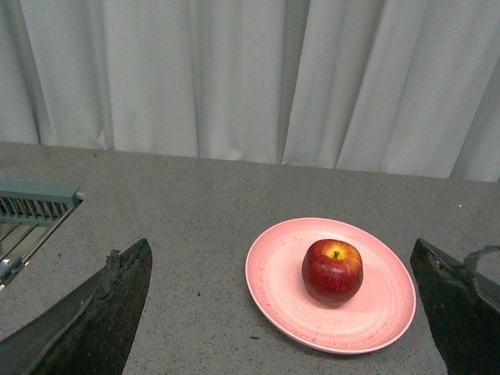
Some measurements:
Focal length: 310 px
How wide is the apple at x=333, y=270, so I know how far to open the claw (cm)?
7 cm
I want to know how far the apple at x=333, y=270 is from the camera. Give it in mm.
372 mm
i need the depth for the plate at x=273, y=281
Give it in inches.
17 in
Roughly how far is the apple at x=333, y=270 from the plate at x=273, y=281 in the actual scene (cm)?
10 cm
